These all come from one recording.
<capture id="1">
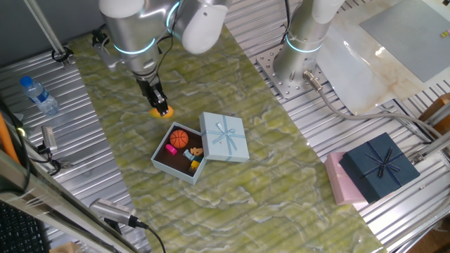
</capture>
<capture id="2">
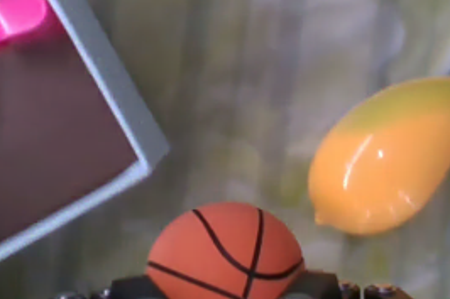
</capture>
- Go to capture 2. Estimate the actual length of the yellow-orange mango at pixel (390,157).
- 0.069 metres
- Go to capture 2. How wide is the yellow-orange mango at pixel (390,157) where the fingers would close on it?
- 0.045 metres
